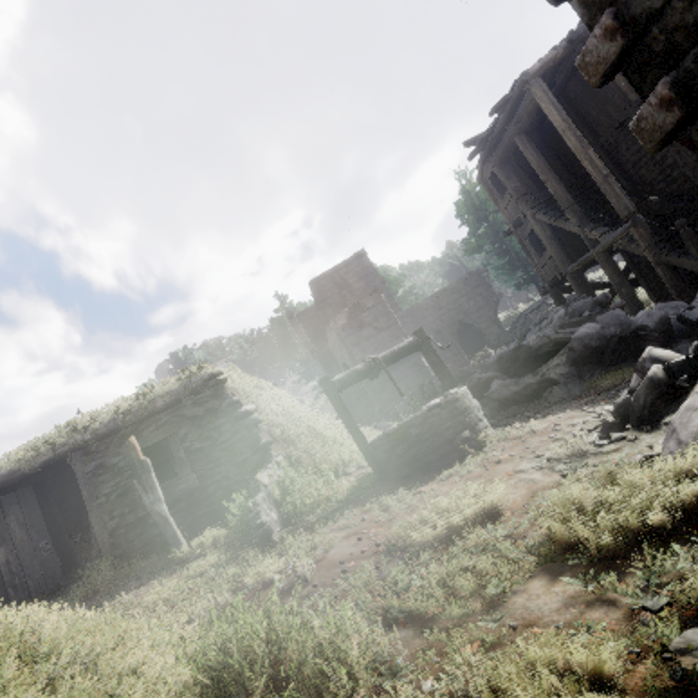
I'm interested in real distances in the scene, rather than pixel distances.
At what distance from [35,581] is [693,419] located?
12074 mm

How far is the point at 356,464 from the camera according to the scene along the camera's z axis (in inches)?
461

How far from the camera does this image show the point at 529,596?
4315mm

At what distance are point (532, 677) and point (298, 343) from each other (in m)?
49.1

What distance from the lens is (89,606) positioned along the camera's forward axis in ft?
28.7

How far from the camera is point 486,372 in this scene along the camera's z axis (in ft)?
43.0

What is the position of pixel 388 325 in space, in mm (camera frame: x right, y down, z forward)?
(1745, -1064, 28062)

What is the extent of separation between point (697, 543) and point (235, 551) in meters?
5.67

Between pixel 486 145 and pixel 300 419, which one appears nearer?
pixel 300 419

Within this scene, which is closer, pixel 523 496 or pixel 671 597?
pixel 671 597

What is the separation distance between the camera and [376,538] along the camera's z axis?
652 centimetres

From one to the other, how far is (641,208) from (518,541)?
18066 mm

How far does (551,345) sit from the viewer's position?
12.3m

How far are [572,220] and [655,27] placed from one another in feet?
51.0

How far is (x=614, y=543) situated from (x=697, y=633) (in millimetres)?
1159

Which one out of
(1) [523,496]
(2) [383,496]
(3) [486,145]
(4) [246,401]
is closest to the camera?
(1) [523,496]

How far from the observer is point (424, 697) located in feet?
11.0

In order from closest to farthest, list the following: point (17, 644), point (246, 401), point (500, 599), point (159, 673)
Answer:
point (17, 644) → point (159, 673) → point (500, 599) → point (246, 401)

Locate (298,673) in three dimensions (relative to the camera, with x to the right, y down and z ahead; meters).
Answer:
(-0.37, 2.28, 3.96)

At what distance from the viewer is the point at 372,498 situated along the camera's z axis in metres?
8.13

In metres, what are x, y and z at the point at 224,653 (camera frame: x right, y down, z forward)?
(-0.91, 2.20, 4.01)

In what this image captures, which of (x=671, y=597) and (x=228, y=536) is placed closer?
(x=671, y=597)

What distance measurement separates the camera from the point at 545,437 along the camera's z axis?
8201 millimetres
